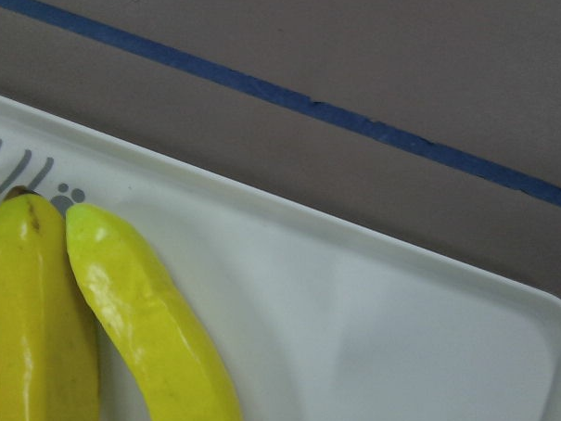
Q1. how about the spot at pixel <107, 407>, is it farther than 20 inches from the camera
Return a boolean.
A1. false

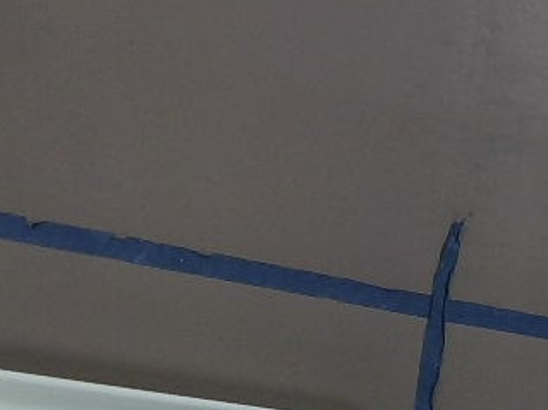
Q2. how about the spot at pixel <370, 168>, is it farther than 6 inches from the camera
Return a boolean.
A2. true

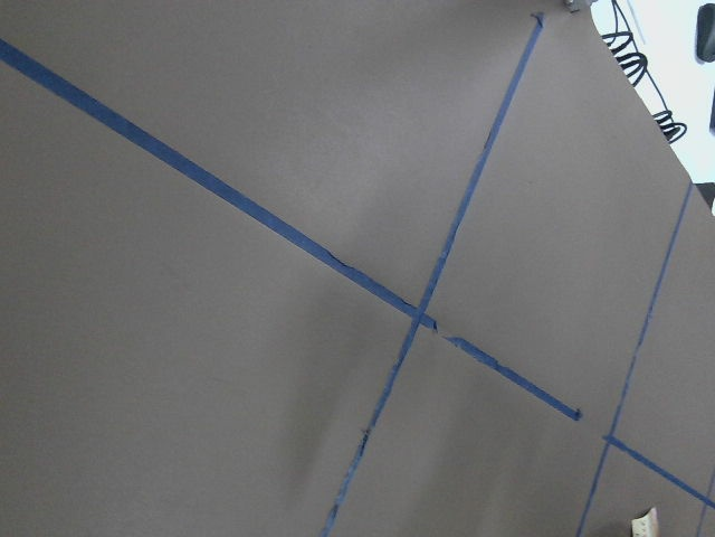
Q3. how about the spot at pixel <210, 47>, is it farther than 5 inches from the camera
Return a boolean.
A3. true

